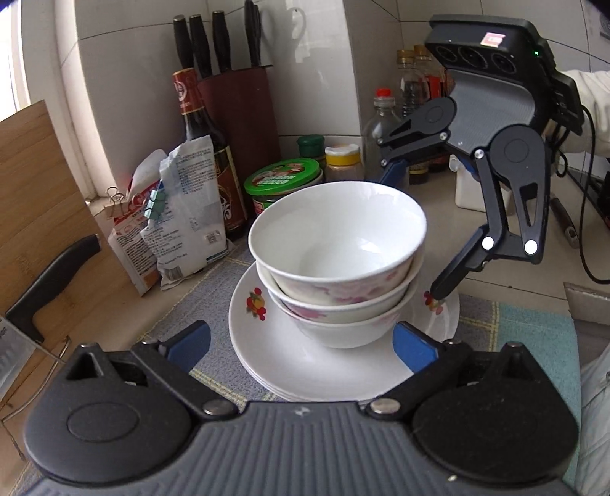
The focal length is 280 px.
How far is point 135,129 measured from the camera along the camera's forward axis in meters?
0.325

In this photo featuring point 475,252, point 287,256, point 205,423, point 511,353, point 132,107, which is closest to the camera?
point 205,423

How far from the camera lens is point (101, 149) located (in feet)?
0.973

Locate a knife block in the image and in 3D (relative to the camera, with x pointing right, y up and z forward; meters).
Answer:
[236, 111], at (-0.092, 0.203, 0.357)

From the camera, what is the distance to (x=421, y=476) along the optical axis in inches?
1.34

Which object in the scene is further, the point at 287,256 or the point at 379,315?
the point at 287,256

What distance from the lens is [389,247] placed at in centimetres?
19.8

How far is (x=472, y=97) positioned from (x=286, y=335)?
0.240m

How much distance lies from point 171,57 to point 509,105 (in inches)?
17.59

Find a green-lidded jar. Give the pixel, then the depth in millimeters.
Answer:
(282,179), 345 millimeters

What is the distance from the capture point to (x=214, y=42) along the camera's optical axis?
344 mm

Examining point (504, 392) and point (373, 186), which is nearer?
point (504, 392)

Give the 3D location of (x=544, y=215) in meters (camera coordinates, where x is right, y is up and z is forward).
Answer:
(0.134, 0.022, 0.113)

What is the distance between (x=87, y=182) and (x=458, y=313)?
527 mm

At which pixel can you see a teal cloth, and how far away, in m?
[533,343], 0.181 m

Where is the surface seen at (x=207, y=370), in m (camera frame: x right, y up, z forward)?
(-0.083, -0.100, 0.225)

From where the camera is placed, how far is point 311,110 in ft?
1.306

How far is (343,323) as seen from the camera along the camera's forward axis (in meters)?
0.156

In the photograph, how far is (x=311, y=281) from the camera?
0.136m

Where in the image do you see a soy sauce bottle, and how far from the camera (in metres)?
(198, 126), 0.314 metres

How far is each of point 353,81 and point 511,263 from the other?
1.032 feet
